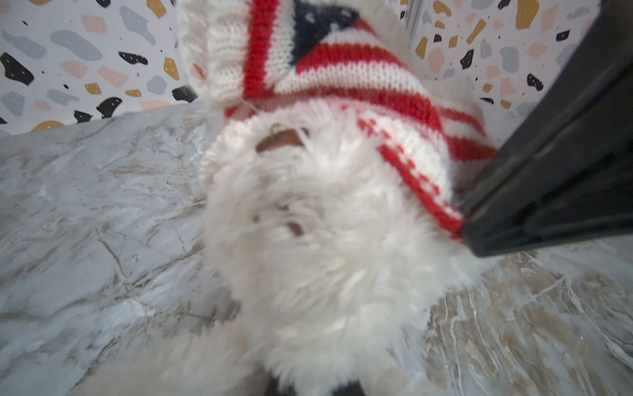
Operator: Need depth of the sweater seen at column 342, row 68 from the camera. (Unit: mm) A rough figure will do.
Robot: about 70 mm
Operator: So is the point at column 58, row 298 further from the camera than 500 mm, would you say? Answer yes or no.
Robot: no
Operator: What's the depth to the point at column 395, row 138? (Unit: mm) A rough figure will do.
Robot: about 61 mm
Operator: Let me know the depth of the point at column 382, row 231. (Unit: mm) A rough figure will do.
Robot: about 57 mm
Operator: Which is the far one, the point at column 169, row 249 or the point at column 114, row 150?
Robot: the point at column 114, row 150
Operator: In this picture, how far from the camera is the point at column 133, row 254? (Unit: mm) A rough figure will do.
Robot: about 246 mm
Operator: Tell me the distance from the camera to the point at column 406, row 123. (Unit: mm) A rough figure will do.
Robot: about 63 mm
